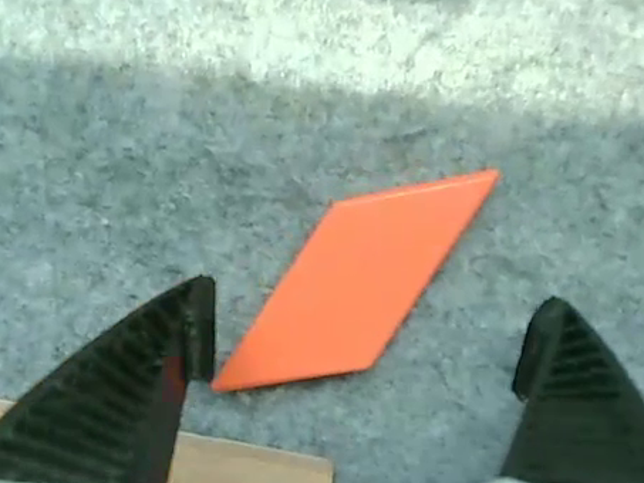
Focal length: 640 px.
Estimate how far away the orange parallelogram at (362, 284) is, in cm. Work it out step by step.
Physical size ≈ 2.5 cm
Endpoints: (304, 245), (407, 315)
Size in the image = √((407 − 304)² + (315 − 245)²) = 125 px
Depth = focal length × physical size ÷ size in the image = 640 × 2.5 ÷ 125 = 12.8 cm
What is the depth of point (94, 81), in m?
0.153
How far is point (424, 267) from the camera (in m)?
0.131
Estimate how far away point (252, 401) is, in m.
0.144
